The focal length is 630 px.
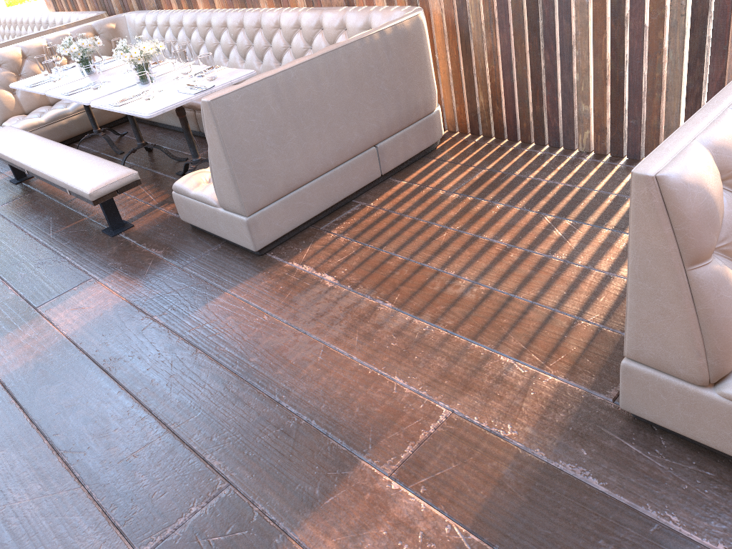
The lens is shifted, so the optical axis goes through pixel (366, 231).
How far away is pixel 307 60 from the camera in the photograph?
126 inches

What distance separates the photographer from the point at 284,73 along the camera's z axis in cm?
311

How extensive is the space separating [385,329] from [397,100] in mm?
1630

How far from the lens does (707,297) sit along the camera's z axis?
1570 millimetres

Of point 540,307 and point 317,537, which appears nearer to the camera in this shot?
point 317,537

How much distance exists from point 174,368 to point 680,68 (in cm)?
271

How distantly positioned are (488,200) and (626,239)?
2.54ft

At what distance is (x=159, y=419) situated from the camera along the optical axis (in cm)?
235

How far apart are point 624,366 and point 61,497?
72.8 inches

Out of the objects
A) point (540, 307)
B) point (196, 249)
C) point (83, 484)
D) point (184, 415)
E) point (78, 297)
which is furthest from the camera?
point (196, 249)

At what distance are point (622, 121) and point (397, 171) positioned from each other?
130cm

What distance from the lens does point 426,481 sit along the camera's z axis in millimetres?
1897

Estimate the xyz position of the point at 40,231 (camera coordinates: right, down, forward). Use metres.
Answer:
(-2.12, 0.00, 4.12)

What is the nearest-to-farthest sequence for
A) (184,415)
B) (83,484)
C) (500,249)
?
1. (83,484)
2. (184,415)
3. (500,249)

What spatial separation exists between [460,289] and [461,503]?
41.6 inches

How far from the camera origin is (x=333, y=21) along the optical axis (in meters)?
4.29

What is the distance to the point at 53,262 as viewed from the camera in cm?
367

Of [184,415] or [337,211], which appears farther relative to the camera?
[337,211]

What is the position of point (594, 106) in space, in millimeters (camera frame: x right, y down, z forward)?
(1252, -685, 3468)

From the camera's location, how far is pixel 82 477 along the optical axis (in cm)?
217

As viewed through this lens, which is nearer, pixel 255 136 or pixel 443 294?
pixel 443 294

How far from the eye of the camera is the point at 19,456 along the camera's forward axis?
2315 millimetres

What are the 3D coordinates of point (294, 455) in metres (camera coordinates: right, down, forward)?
(-0.24, 0.74, 2.08)
